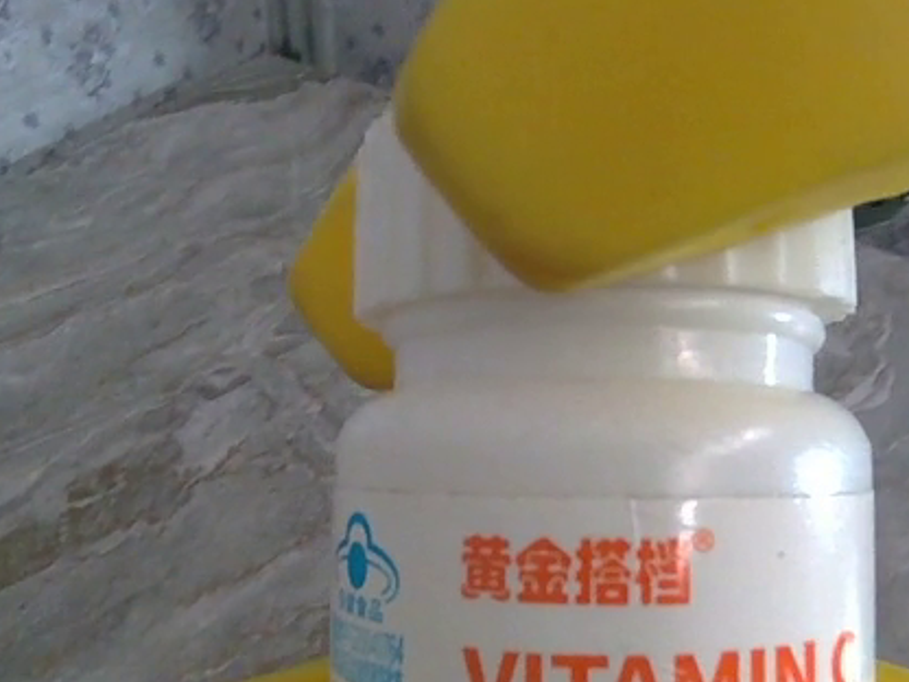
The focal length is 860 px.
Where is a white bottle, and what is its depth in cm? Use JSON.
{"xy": [606, 632], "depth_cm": 5.5}
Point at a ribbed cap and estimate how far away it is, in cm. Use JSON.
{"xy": [416, 254], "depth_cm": 6.2}
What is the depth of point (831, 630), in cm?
6.1
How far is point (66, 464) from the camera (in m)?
0.372
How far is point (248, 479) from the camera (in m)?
0.380
